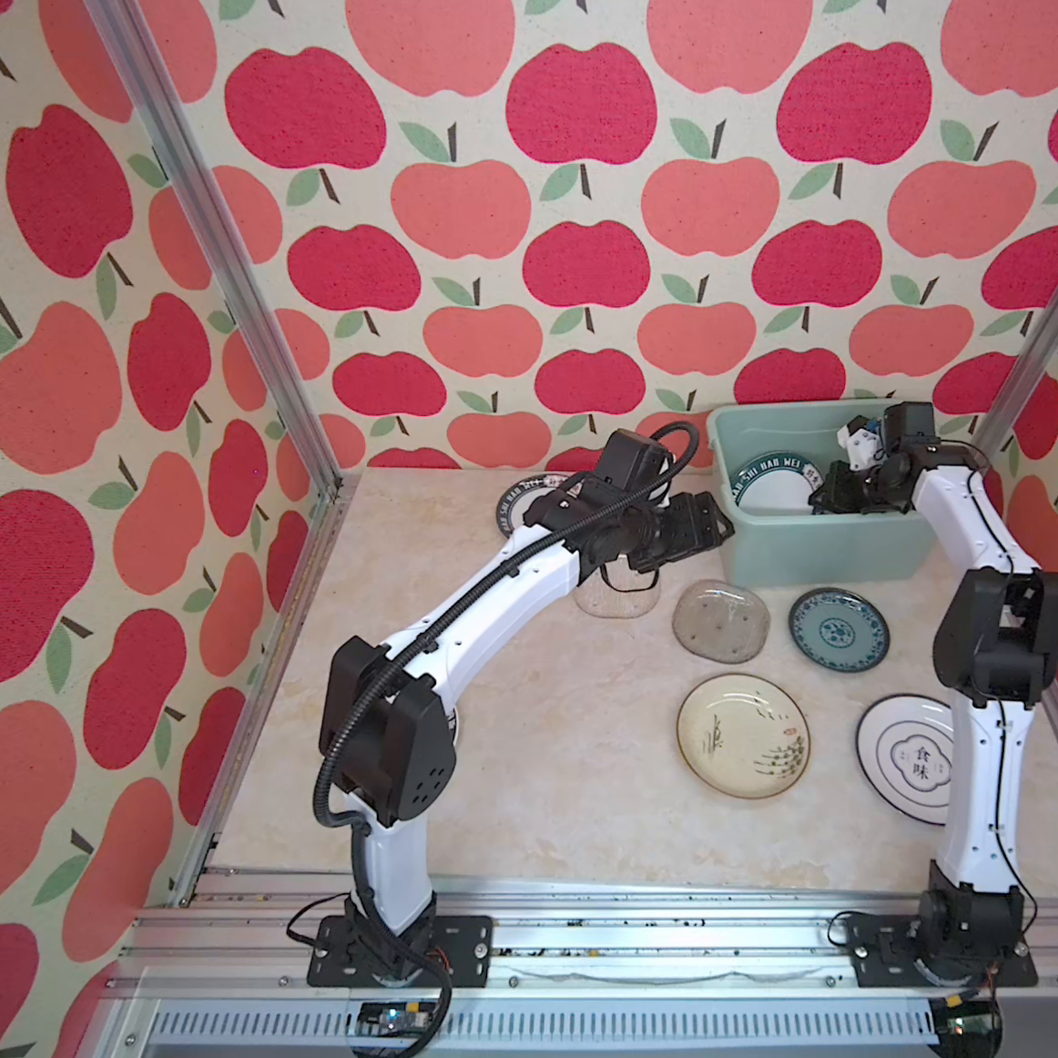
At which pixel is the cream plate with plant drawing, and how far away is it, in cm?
(742, 737), 92.2 cm
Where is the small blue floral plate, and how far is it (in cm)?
(843, 632), 102.3 cm
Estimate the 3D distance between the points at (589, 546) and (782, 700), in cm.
47.3
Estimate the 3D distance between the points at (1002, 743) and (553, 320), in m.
0.82
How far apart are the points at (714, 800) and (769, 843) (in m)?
0.08
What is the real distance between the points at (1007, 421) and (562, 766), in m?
0.93
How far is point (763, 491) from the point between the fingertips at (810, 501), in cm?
8.8
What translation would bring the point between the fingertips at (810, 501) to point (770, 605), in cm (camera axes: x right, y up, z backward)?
-6.0, -16.5, -1.2
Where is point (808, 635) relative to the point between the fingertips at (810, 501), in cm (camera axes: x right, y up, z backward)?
-1.3, -20.6, 2.8
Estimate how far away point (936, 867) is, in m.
0.70
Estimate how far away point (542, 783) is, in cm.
88.6
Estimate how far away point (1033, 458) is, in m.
1.08
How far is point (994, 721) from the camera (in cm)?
64.5
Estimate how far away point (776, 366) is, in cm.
110.0
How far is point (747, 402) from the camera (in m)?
1.13
